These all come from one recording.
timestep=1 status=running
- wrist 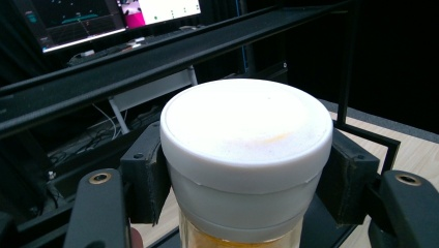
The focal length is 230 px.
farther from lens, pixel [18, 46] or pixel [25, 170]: pixel [18, 46]
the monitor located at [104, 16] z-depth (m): 1.51
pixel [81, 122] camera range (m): 1.89
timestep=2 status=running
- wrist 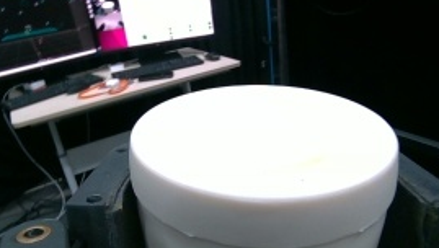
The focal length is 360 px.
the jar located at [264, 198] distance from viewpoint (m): 0.06
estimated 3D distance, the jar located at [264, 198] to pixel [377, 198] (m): 0.02
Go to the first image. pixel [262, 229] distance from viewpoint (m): 0.07
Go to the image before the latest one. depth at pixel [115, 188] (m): 0.06
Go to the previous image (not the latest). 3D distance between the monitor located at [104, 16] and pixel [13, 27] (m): 0.57
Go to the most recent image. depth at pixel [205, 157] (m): 0.07
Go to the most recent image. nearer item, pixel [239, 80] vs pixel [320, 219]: pixel [320, 219]
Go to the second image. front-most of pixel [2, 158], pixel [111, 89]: pixel [111, 89]
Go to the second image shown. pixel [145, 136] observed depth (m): 0.08
